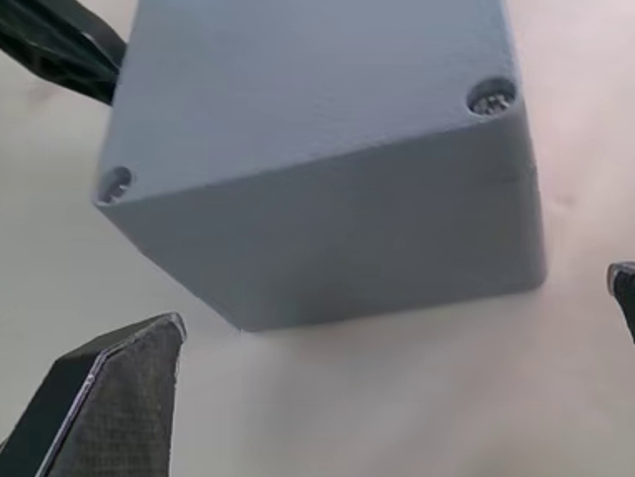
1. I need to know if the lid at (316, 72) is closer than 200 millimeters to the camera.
Yes.
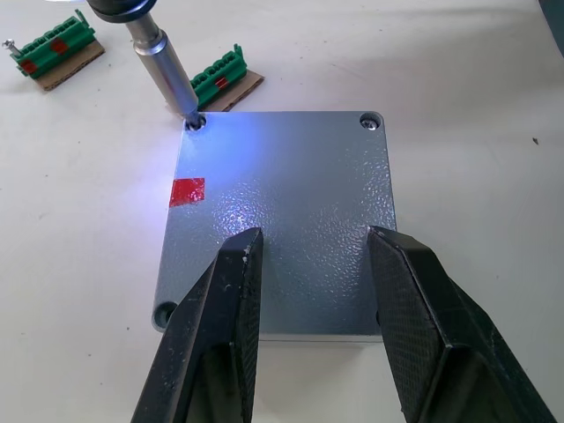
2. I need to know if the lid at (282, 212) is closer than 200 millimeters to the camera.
Yes.
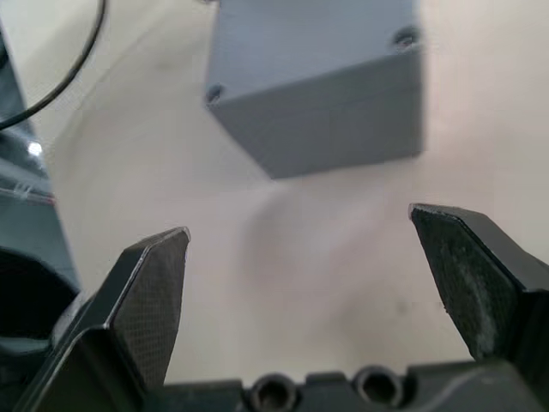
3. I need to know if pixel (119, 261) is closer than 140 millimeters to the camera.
Yes.
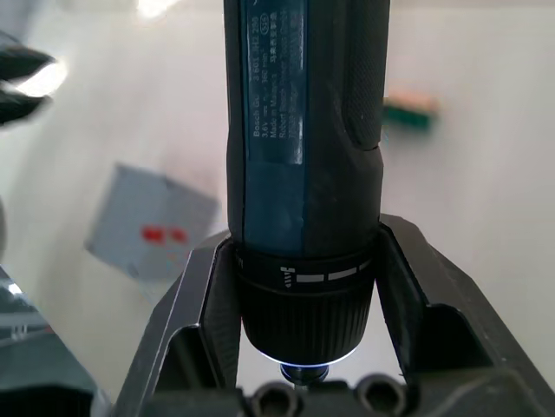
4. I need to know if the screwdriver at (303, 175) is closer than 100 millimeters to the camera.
Yes.
